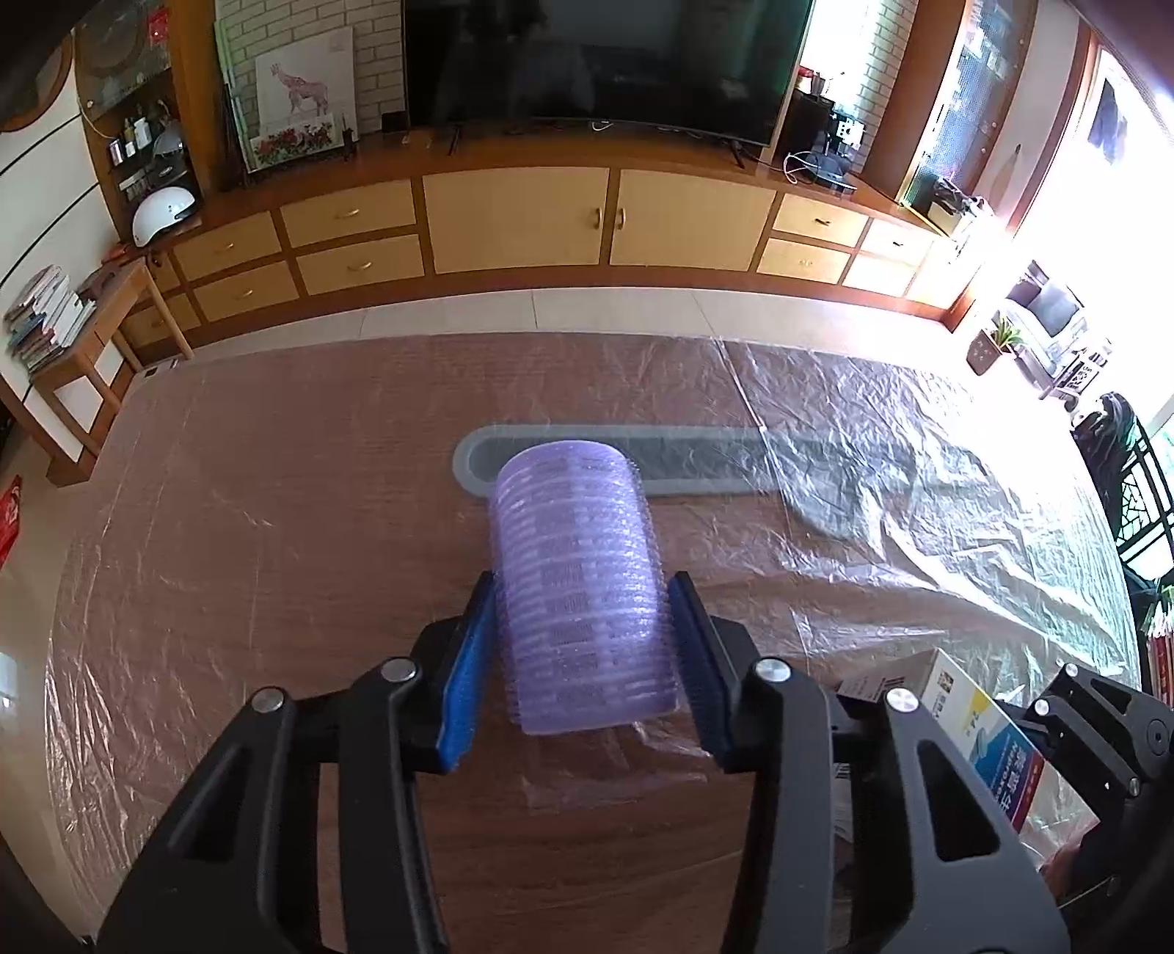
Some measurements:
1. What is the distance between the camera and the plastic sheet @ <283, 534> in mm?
127
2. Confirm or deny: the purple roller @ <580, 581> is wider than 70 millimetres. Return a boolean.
False
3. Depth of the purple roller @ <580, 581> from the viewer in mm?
99
